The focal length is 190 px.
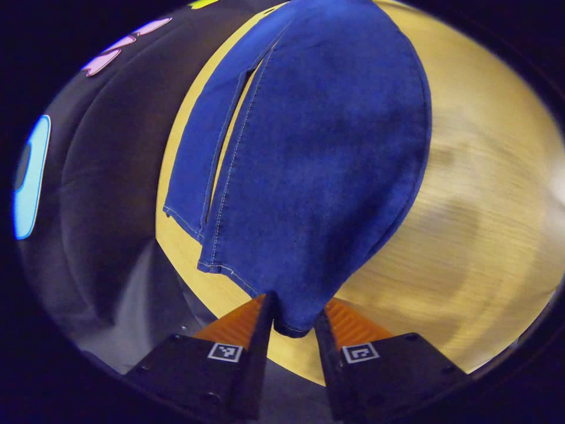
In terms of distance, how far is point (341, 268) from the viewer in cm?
11.2

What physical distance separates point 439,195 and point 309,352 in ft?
0.650

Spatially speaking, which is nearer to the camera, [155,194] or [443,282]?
[443,282]

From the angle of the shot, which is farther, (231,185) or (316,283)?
(231,185)

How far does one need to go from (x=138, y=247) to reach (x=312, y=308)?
481 millimetres

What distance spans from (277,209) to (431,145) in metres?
0.125

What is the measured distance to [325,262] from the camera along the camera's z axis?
0.122 m

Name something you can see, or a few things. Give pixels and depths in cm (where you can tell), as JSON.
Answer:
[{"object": "jeans", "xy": [359, 149], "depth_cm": 10.6}, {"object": "wooden table", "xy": [485, 212]}]

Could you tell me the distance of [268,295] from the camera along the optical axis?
0.449 feet

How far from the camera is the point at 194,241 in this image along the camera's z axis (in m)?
0.281

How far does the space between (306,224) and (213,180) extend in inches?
5.63

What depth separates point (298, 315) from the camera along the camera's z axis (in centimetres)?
12.4

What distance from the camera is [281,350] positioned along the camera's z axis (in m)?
0.167

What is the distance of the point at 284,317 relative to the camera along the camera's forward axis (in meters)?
0.130

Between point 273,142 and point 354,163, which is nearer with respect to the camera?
point 354,163

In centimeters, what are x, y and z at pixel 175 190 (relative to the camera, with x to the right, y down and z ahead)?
(-19.9, -4.5, 30.6)

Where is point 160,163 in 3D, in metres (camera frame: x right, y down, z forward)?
(-0.313, -0.140, 0.393)

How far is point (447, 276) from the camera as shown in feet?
0.247
